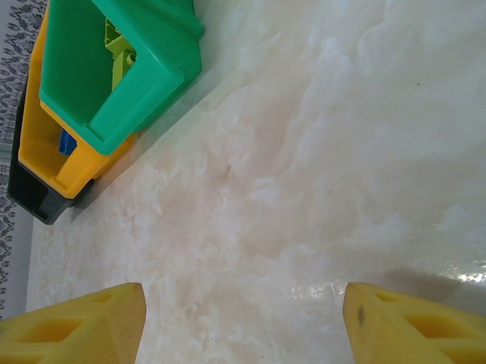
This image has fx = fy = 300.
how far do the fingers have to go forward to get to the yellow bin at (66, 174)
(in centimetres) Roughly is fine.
Looks like 21 centimetres.
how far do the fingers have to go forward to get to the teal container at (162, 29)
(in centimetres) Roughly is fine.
Looks like 14 centimetres.
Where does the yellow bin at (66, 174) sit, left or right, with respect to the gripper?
Left, I think.
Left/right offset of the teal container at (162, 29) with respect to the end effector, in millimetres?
Roughly 51 millimetres left for the teal container at (162, 29).
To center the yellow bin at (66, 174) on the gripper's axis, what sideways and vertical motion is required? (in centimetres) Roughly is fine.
The sideways and vertical offset from the gripper's axis to the yellow bin at (66, 174) is 18 centimetres left and 5 centimetres down.
